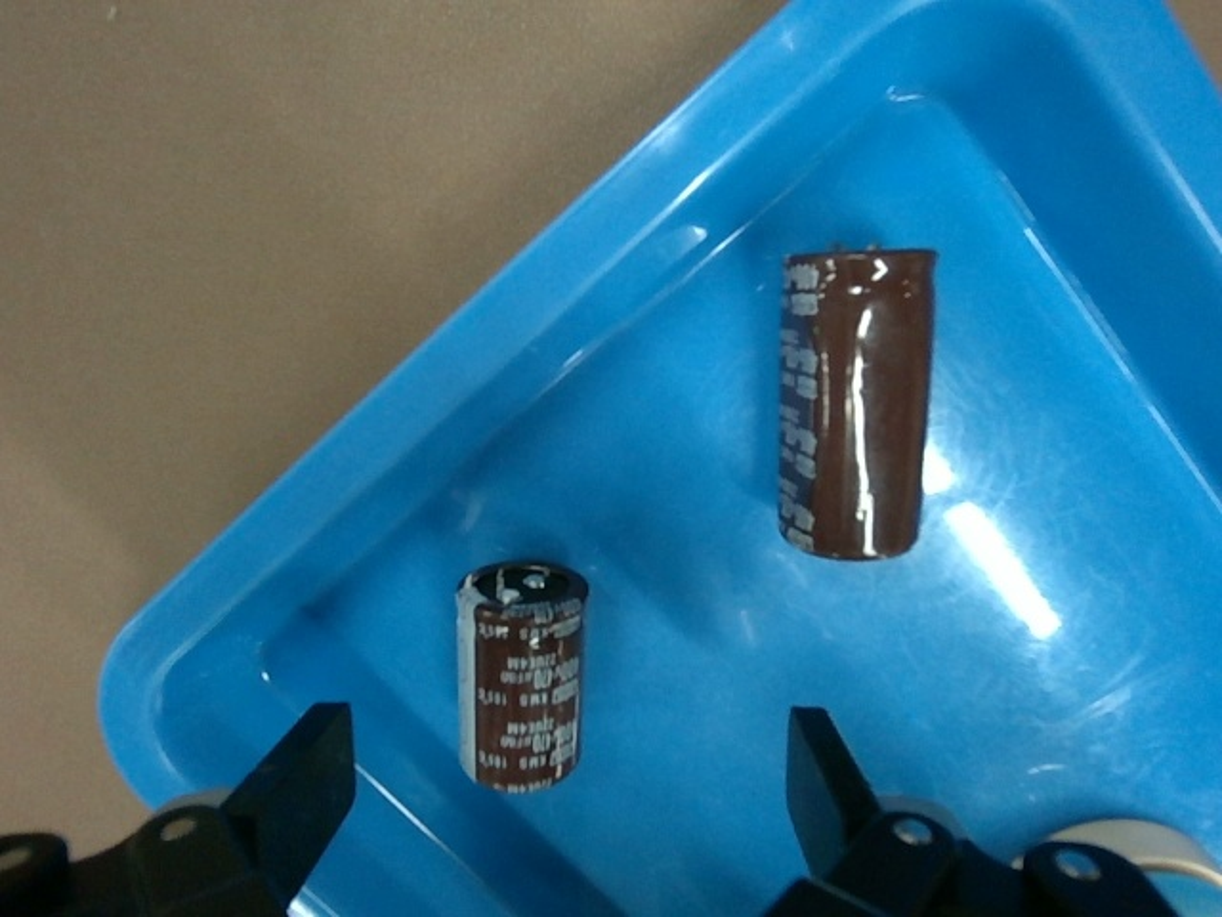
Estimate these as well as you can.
### With a barrier placed midway between the short capacitor located at (524,671) and the longer capacitor located at (858,402), which side of it in the image, right or left, would the arm reach to grab the short capacitor located at (524,671)?
left

### After rotating the image 360 degrees, is the short capacitor located at (524,671) on the left or right of the longer capacitor located at (858,402)?
left

